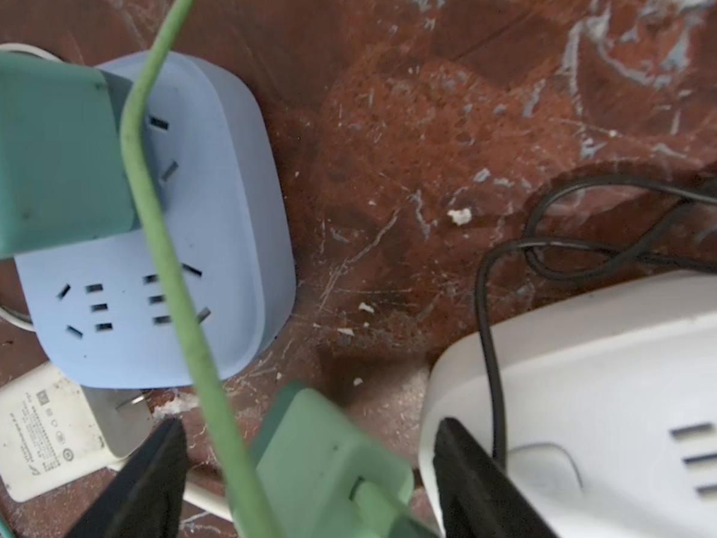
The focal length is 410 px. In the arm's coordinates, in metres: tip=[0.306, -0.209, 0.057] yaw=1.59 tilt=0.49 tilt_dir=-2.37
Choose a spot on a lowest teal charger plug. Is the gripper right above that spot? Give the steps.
Lowest teal charger plug: pixel (12, 121)
Where the gripper would land: (356, 351)
Offset right in the image: about -0.056 m
Offset up in the image: about 0.069 m
Image right, in the arm's axes = (cos(yaw), sin(yaw)) = (cos(1.59), sin(1.59)) = (-0.019, 1.000)
Image up, in the arm's axes = (-sin(yaw), cos(yaw)) = (-1.000, -0.019)
Move = offset right * image right + offset up * image up = -0.056 * (-0.019, 1.000) + 0.069 * (-1.000, -0.019) = (-0.068, -0.057) m
New position = tip + move = (0.306, -0.209) + (-0.068, -0.057) = (0.238, -0.266) m
Distance to move = sqrt((-0.068)^2 + (-0.057)^2) = 0.089 m
Lined up (within 0.02 m)? 0.089 >= 0.02, so no
